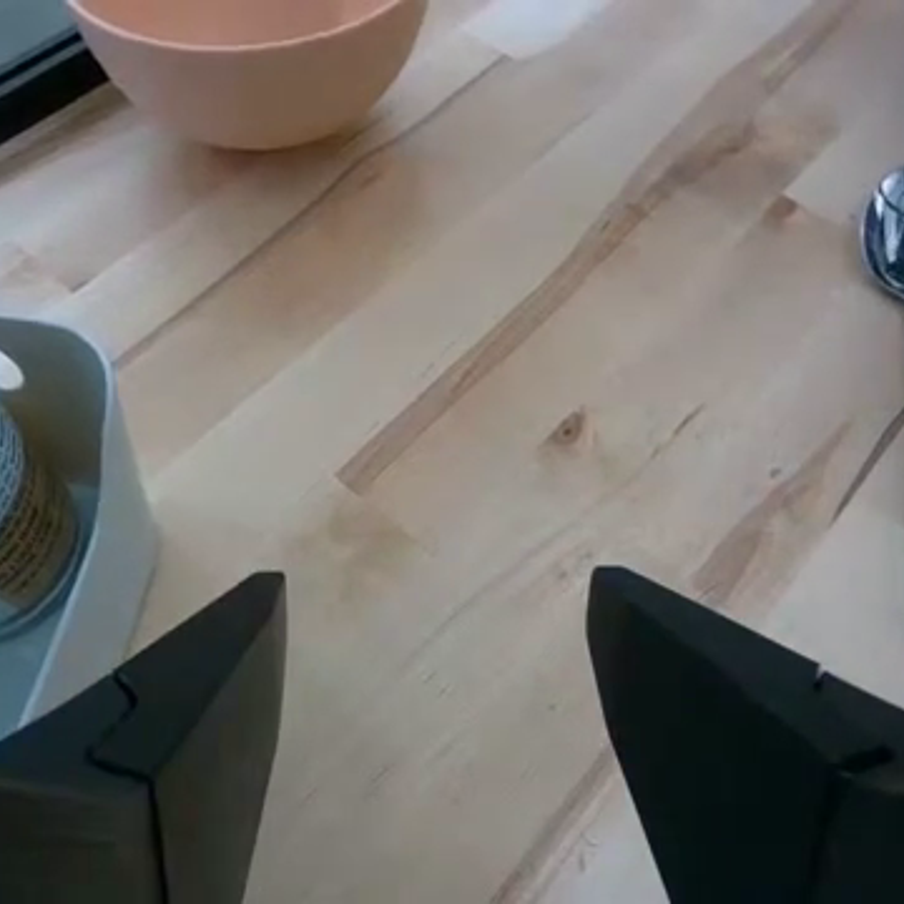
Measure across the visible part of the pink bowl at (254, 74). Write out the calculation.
Real size ≈ 10.8 cm
Edge pixels: (111, 75), (395, 75)
Apparent size = 395 - 111 = 284 px
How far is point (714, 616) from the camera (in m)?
0.089
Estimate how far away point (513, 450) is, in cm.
27.7
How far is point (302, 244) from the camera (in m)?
0.327
